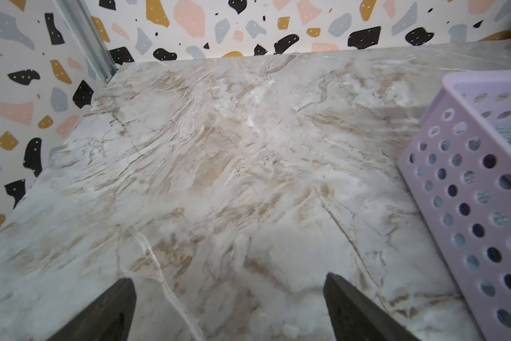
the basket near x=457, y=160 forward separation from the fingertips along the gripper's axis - 0.068 metres
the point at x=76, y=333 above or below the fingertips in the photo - below
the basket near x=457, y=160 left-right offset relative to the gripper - 0.164 metres right
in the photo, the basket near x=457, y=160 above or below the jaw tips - above
